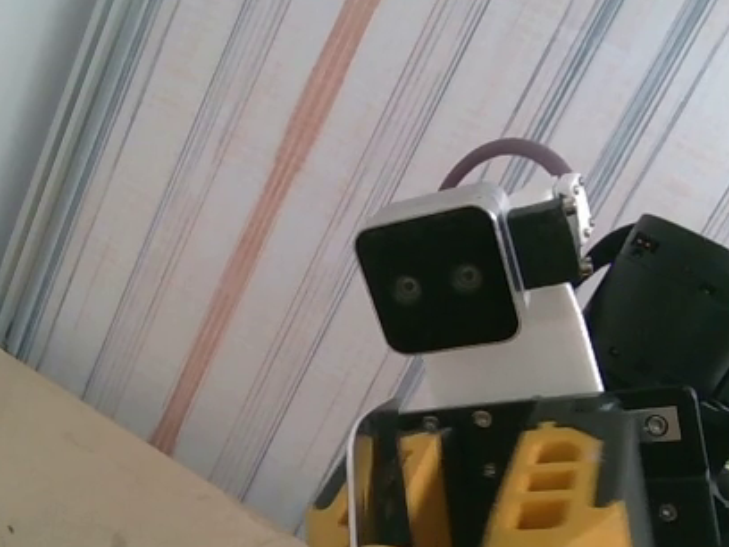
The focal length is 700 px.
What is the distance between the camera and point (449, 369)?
21.0cm

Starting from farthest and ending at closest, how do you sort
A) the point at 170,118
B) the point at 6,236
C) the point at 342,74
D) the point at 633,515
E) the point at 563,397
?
the point at 6,236 > the point at 170,118 > the point at 342,74 > the point at 563,397 > the point at 633,515

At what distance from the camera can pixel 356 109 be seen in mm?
752

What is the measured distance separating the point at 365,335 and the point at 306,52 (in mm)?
309

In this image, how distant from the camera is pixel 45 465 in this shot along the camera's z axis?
62.9 cm

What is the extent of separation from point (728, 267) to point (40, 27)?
2.546ft

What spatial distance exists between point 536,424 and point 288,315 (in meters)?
0.617

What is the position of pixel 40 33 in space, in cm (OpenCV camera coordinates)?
(-36.4, -26.9, 78.8)

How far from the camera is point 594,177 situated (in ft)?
2.299

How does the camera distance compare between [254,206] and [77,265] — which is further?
[77,265]

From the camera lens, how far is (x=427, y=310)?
0.667 feet

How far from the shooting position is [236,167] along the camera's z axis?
787mm

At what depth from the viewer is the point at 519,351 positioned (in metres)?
0.202

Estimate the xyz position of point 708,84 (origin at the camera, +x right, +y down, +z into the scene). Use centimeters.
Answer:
(32.3, -17.6, 67.3)

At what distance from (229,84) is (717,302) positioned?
0.642 m

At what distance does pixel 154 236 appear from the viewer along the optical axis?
2.675 feet

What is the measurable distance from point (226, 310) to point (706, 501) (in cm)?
66.4

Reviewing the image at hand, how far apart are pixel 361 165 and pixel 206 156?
0.182 metres

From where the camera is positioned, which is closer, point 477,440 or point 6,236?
point 477,440

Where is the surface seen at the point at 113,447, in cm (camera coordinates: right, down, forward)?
(-26.3, 18.2, 71.0)

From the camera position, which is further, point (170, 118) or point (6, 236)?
point (6, 236)

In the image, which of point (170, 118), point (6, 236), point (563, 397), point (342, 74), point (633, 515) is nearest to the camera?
point (633, 515)

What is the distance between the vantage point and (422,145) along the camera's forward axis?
2.418 ft
